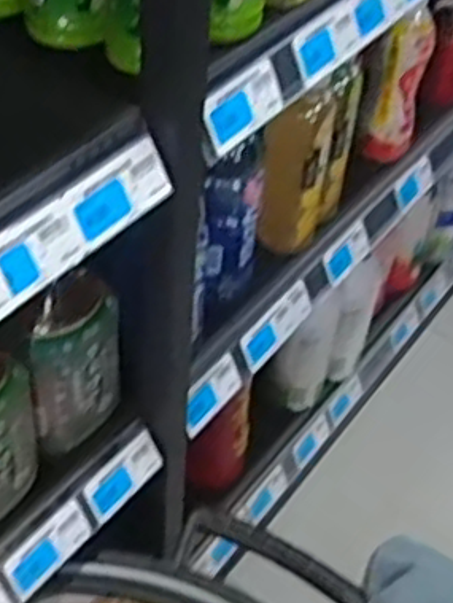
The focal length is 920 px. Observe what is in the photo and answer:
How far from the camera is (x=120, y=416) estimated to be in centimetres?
77.7

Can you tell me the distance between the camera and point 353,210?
3.323ft

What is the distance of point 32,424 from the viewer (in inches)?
27.07

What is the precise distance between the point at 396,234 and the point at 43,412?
31.53 inches

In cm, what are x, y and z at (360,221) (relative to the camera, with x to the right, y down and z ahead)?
(14.5, -8.7, 102.4)

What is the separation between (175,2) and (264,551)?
0.499 metres

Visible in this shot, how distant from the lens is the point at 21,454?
682 millimetres

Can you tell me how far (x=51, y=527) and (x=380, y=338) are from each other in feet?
2.548

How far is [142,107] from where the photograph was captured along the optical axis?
578mm

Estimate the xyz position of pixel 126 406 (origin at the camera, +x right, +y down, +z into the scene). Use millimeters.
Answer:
(-86, 89, 774)

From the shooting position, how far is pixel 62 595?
2.592ft

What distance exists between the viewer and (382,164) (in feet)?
3.600

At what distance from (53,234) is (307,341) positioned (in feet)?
2.343

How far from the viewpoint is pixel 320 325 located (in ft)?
3.970

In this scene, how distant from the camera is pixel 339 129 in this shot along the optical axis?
909 millimetres

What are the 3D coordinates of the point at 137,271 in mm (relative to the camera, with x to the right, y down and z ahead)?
(-67, -22, 687)
